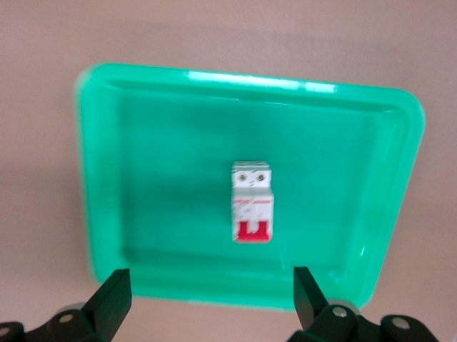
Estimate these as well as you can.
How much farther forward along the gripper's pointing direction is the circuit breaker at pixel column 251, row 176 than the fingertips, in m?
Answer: The circuit breaker at pixel column 251, row 176 lies ahead of the gripper tips, along the gripper axis, by 0.108 m.
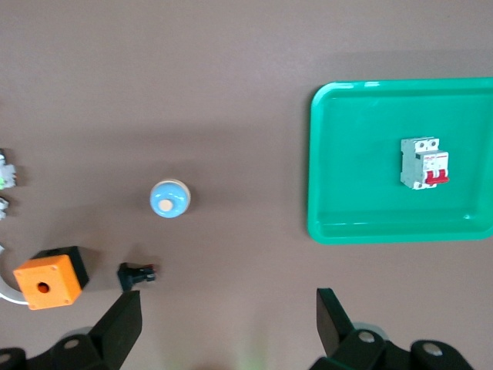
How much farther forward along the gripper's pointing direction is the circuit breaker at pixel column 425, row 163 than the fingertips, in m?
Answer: The circuit breaker at pixel column 425, row 163 lies ahead of the gripper tips, along the gripper axis, by 0.274 m.
